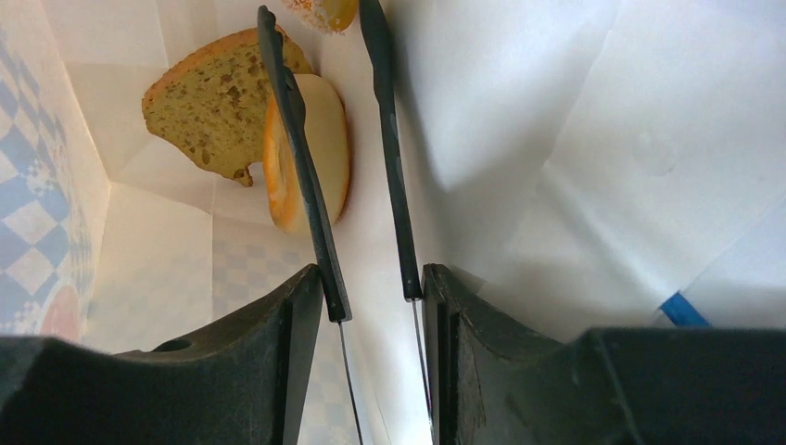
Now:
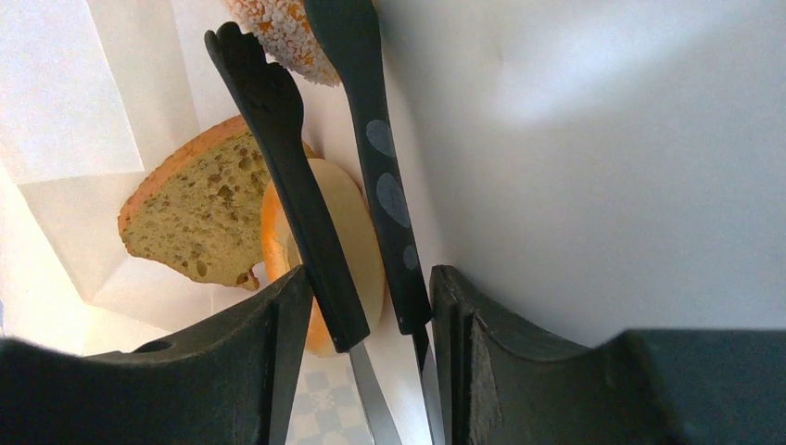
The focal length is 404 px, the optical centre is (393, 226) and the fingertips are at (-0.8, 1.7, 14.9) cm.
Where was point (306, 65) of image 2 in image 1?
[304, 9]
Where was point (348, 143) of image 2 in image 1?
[340, 69]
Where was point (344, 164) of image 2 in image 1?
[335, 83]
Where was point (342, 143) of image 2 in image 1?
[336, 66]
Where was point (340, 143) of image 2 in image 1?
[334, 66]
